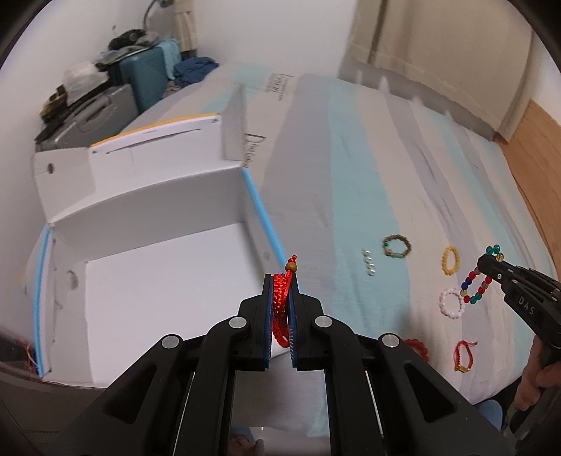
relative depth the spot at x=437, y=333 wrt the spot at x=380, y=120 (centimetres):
-44.7
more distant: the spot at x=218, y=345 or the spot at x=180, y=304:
spot at x=180, y=304
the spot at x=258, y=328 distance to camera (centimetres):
7.5
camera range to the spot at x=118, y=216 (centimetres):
25.2
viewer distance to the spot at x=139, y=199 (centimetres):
25.0
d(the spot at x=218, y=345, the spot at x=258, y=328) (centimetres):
1.8
